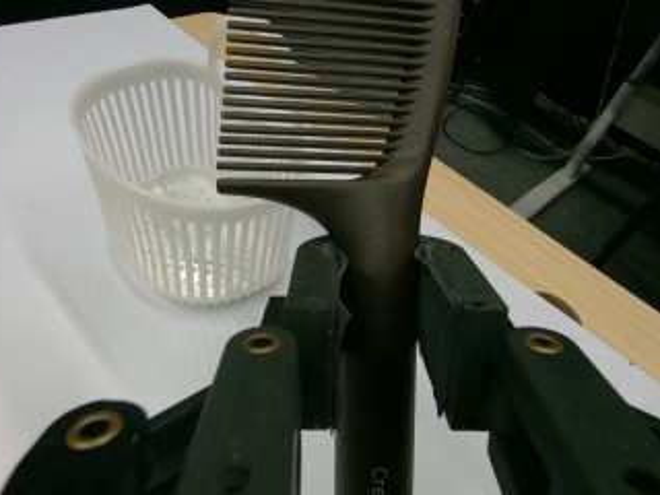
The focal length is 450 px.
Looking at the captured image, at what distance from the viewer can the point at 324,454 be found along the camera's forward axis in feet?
0.755

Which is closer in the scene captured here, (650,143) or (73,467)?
(73,467)

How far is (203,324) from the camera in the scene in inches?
10.56

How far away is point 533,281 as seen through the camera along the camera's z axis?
35.9 centimetres

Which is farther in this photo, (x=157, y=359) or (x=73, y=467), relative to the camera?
(x=157, y=359)

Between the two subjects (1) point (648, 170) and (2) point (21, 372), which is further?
(1) point (648, 170)

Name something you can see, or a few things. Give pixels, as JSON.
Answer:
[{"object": "comb", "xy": [357, 93]}]

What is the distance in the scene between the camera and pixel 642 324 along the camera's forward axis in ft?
1.127

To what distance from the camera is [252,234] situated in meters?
0.226

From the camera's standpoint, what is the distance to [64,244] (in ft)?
0.955

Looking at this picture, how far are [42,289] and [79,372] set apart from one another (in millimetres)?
63

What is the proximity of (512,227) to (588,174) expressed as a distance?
1416mm

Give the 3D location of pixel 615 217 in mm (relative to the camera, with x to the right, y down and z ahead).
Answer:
(931, -98, 1433)

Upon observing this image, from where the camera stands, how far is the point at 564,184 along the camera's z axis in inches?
57.83

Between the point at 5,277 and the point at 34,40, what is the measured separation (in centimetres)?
29.6

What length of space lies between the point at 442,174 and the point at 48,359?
34.7cm

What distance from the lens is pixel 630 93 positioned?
49.18 inches

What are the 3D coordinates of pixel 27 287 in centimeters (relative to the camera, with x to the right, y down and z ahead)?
(-17.8, 2.4, 26.7)
